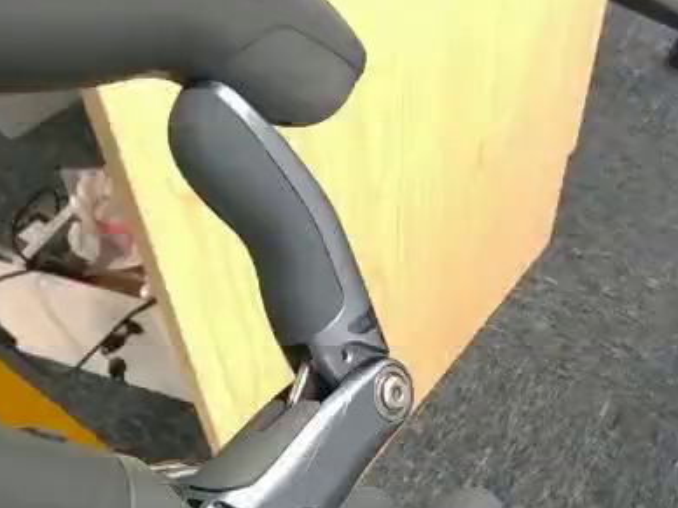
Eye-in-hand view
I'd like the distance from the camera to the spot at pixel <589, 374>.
around 32.2 inches
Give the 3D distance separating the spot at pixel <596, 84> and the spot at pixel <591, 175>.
around 8.2 inches
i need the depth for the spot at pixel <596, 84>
around 45.4 inches
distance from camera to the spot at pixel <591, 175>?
around 40.1 inches
